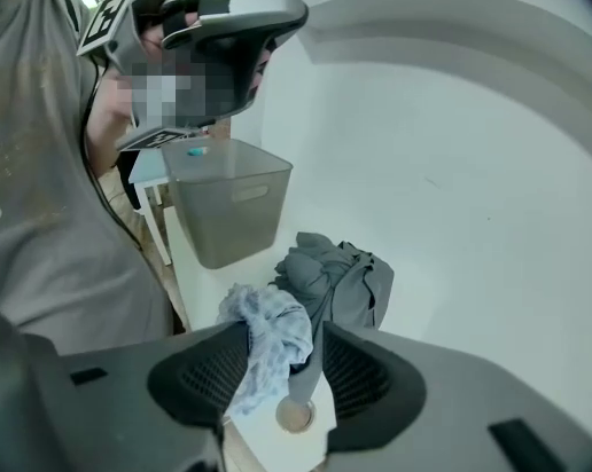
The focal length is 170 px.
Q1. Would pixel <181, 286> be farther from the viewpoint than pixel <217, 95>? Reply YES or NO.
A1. YES

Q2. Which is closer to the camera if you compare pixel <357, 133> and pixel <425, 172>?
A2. Pixel <425, 172>

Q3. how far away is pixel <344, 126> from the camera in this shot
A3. 0.548 m

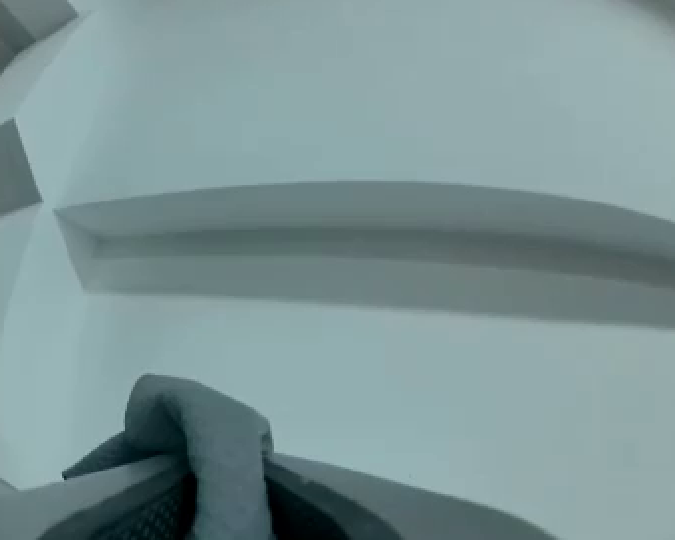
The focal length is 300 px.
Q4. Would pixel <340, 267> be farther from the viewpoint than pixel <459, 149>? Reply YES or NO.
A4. YES

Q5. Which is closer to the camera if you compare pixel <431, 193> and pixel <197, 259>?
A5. Pixel <431, 193>

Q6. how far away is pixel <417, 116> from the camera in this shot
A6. 0.510 m

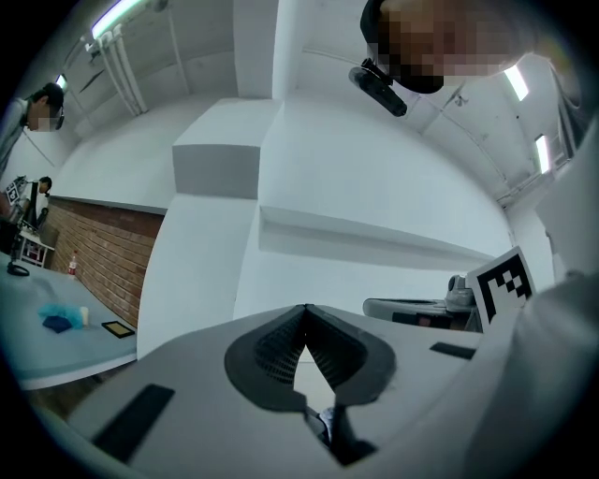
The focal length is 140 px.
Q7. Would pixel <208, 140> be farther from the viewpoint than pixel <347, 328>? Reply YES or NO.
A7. YES

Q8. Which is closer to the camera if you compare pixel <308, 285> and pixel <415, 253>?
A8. Pixel <308, 285>

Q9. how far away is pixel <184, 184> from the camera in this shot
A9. 0.478 m

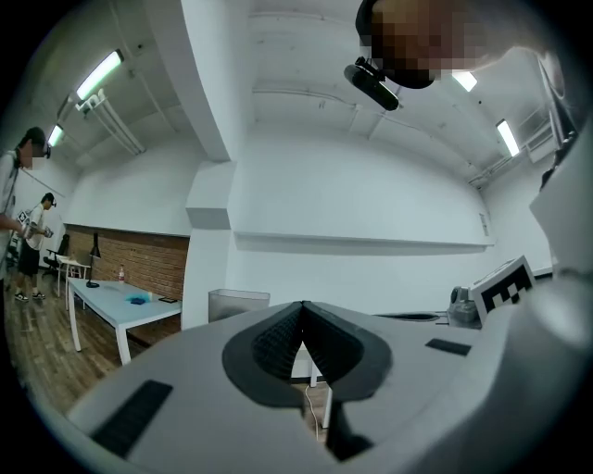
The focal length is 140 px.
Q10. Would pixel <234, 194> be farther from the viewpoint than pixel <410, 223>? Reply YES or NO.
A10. NO

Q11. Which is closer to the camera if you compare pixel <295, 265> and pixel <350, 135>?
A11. Pixel <295, 265>

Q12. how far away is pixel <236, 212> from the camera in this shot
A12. 1.196 m

